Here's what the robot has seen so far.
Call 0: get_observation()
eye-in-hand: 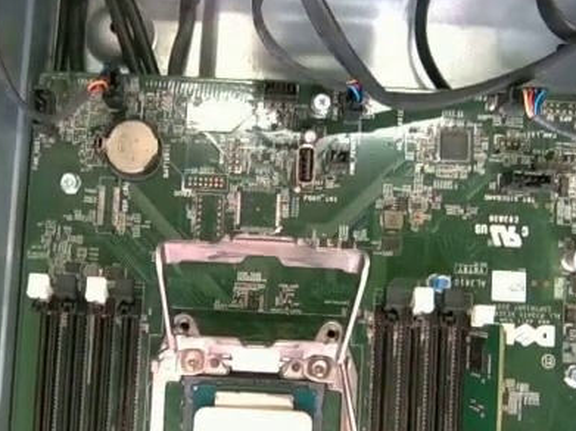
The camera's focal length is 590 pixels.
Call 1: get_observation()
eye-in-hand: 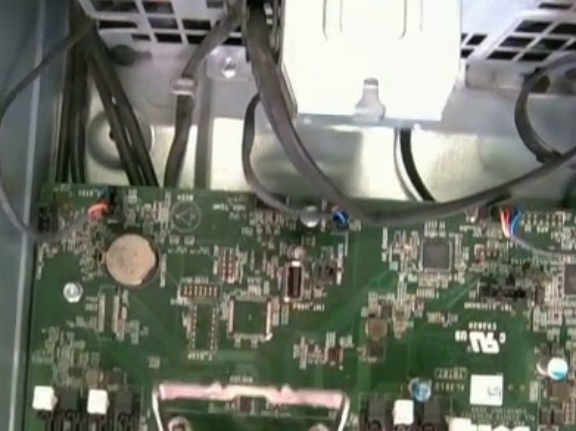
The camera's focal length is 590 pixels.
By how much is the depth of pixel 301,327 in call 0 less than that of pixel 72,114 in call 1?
34 mm.
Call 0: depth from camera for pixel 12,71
208 mm.
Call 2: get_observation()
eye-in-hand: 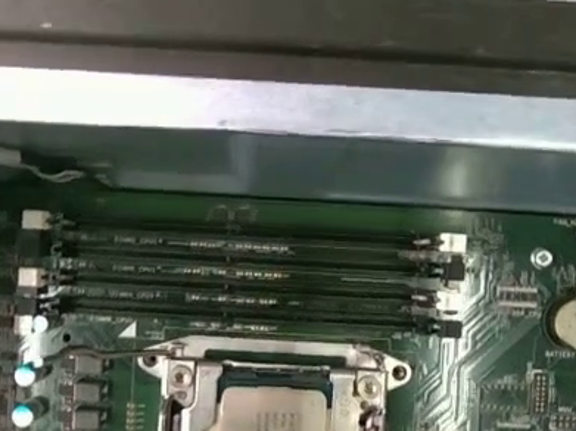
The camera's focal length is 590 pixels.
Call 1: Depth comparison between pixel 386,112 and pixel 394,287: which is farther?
Pixel 394,287.
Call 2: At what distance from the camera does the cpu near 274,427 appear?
207 mm.
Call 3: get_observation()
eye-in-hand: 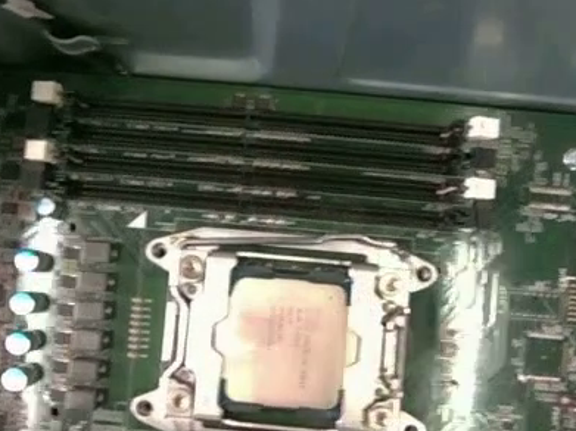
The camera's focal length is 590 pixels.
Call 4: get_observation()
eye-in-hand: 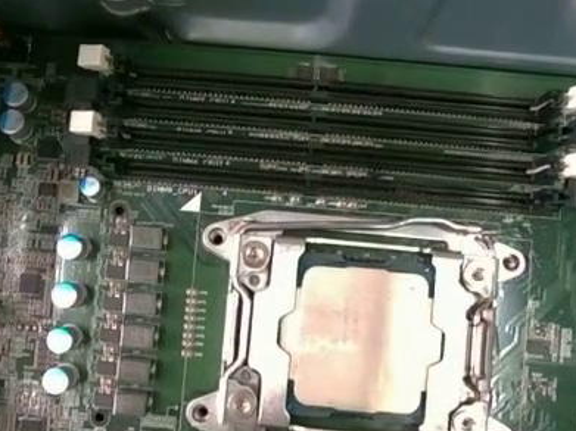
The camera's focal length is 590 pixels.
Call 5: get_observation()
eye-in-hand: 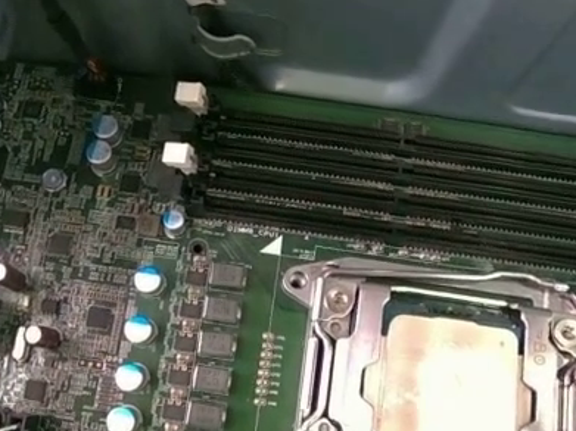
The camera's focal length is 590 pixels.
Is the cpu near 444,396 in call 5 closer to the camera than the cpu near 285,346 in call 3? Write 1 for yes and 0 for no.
1
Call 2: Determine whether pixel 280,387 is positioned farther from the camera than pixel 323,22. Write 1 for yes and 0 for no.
1
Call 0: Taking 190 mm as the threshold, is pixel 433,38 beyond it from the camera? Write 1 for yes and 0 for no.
1
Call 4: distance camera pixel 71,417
176 mm.
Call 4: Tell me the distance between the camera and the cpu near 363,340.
177 mm.
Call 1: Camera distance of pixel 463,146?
261 mm.
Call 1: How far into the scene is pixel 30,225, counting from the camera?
224 mm.
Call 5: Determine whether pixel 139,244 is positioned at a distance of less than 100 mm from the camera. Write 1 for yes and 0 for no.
0
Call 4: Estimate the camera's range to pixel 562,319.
190 mm.
